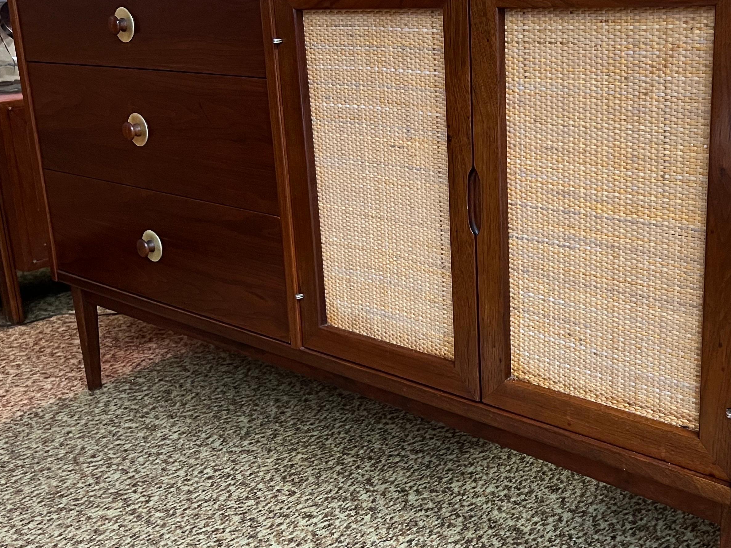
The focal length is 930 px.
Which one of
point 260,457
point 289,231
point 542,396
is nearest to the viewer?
point 542,396

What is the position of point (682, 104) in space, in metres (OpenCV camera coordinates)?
(0.31, -0.17, 0.89)

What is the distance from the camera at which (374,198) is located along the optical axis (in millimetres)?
1251

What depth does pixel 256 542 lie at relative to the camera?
138 cm

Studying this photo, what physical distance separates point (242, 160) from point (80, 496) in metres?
0.61

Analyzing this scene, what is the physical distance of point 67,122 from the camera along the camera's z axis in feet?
5.68

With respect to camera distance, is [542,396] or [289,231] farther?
[289,231]

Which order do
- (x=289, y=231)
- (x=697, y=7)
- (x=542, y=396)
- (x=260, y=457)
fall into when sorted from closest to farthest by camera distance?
(x=697, y=7) → (x=542, y=396) → (x=289, y=231) → (x=260, y=457)

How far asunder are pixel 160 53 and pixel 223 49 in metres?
0.16

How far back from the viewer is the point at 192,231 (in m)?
1.54

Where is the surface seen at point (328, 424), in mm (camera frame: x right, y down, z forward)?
(-65, 273, 1717)

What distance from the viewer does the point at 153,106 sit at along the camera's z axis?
4.95 ft

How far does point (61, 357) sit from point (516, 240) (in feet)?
4.49

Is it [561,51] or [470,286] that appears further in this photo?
[470,286]

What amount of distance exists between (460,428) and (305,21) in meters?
0.59

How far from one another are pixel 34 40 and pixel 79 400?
70cm

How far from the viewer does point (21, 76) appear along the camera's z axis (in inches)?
70.3

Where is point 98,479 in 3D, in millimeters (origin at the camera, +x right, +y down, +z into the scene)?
(-438, 338, 1604)

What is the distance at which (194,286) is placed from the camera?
1.58m

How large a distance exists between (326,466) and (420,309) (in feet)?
1.48

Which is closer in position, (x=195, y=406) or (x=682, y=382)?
(x=682, y=382)

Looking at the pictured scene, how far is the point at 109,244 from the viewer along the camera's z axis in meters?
1.73

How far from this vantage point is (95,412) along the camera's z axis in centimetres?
185
